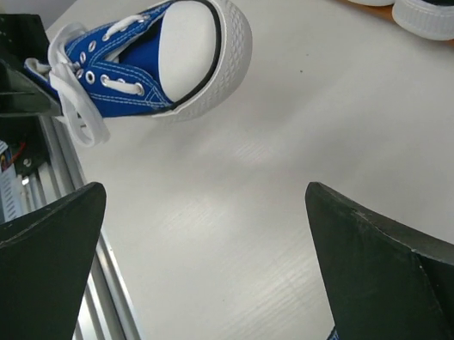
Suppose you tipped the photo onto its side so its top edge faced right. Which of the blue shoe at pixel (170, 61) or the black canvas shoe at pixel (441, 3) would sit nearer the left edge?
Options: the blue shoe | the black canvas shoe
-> the blue shoe
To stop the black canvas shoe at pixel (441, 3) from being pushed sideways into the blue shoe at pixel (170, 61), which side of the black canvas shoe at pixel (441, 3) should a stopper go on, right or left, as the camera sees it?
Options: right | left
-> left
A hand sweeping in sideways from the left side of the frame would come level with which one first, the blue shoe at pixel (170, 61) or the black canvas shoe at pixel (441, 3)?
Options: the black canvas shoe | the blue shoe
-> the blue shoe
